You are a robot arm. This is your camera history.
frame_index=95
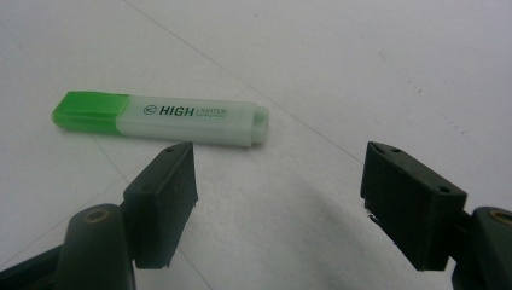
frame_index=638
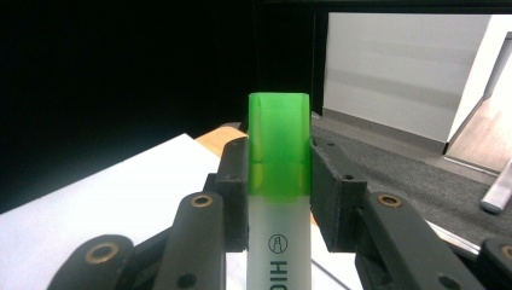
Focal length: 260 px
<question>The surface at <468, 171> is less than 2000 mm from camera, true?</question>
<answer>yes</answer>
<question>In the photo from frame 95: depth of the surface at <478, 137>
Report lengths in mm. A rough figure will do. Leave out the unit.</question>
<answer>150</answer>
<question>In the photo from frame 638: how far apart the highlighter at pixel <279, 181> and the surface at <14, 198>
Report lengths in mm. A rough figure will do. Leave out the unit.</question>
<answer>849</answer>
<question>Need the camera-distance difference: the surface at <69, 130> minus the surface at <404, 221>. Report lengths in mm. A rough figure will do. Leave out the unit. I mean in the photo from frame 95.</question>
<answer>83</answer>
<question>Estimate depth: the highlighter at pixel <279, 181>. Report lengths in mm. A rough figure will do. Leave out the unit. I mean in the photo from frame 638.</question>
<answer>95</answer>
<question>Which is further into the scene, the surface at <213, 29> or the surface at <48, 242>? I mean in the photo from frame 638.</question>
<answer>surface at <213, 29></answer>
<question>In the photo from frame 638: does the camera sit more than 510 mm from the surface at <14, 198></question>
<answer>yes</answer>
